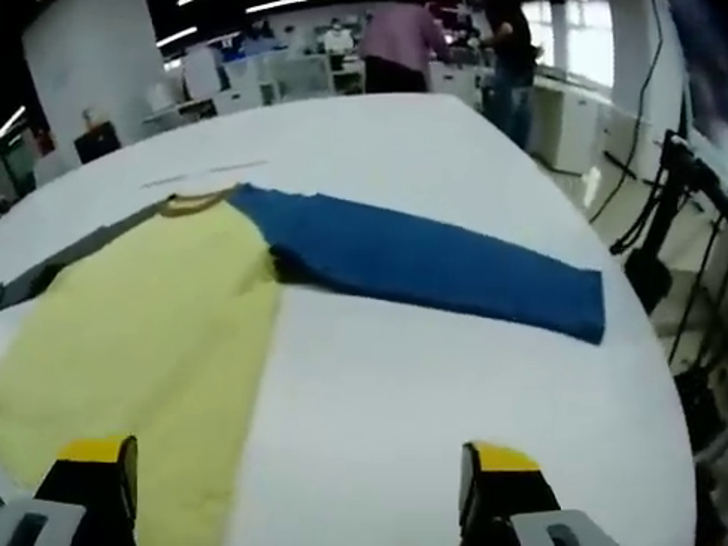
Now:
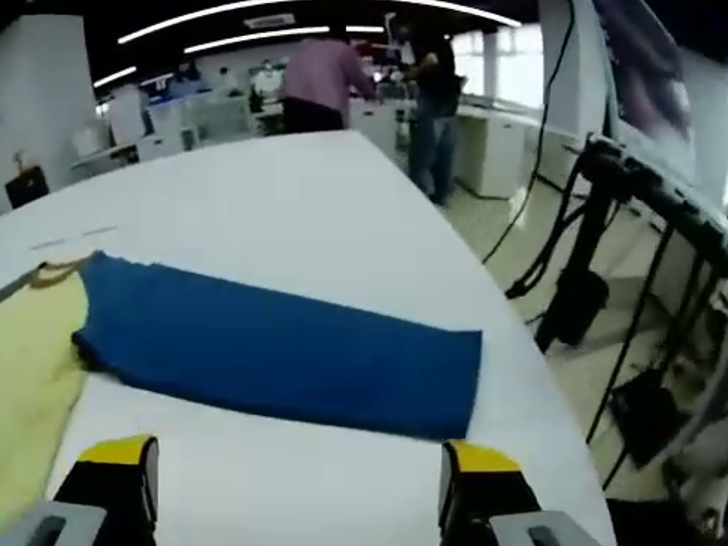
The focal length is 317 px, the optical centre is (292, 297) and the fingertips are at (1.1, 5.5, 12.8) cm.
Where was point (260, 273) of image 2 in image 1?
[410, 207]
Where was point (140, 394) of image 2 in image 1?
[351, 301]
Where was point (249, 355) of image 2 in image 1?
[434, 269]
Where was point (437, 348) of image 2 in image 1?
[569, 280]
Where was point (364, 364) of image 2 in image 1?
[522, 284]
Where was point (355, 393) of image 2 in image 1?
[521, 303]
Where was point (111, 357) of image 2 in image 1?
[321, 265]
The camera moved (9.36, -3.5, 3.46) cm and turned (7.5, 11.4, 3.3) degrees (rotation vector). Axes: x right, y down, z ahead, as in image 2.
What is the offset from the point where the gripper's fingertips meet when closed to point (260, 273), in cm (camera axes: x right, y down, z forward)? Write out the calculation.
Same point in image 1: (410, 207)
Lens distortion: too large to triangulate
Depth by eye ≈ 30.6 cm
Right of the camera = (x - centre x) · depth / focal length = (260 - 292) · 30.6 / 317 = -3.1 cm
Down from the camera = (y - centre y) · depth / focal length = (273 - 297) · 30.6 / 317 = -2.3 cm
Offset = (right, down, depth) - fingertips = (-3.1, -2.3, 30.6) - (1.1, 5.5, 12.8) = (-4.2, -7.8, 17.8) cm
Would closing now pinch that exact spot? no
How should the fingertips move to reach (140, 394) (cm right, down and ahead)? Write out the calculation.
Same point in image 1: (351, 301)
Lens distortion: too large to triangulate
Depth by eye ≈ 20.1 cm
Right of the camera ≈ -10.8 cm
Down from the camera ≈ 6.9 cm
Offset = (right, down, depth) - fingertips = (-10.8, 6.9, 20.1) - (1.1, 5.5, 12.8) = (-11.9, 1.4, 7.3) cm
Would closing now pinch that exact spot? no
